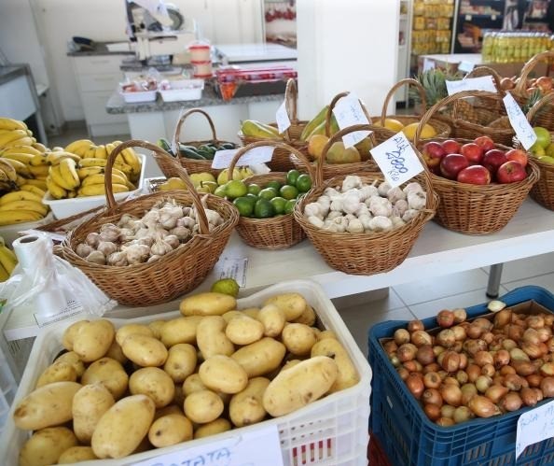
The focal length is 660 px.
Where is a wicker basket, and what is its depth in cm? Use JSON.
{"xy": [165, 267], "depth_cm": 129.7}
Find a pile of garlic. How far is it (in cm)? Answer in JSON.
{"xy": [145, 234], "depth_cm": 138.5}
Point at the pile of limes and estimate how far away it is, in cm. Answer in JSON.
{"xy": [267, 195], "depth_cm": 156.1}
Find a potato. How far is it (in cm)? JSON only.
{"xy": [299, 386], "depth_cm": 107.3}
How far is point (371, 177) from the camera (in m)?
1.582
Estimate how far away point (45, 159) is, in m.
1.933
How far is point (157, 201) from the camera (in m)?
1.553
